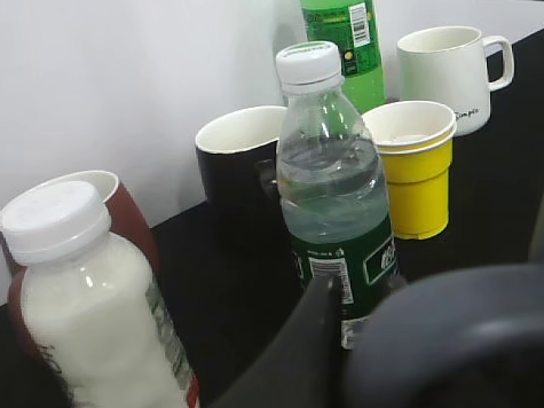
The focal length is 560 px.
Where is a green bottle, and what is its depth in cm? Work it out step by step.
Location: (340, 4)
Endpoints: (304, 16), (373, 6)
Size in the image = sqrt((373 - 304)**2 + (16 - 6)**2) = 70 px
True size ~ 5.8 cm
Depth = focal length * true size / size in the image = 560 * 5.8 / 70 = 46.4 cm
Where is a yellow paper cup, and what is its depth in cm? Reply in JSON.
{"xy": [415, 165], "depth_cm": 38.0}
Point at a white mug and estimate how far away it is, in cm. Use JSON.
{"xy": [446, 72], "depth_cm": 53.2}
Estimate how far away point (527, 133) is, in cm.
53.2
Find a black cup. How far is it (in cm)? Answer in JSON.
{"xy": [238, 151], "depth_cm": 39.3}
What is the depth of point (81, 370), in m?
0.241
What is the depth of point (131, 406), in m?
0.257
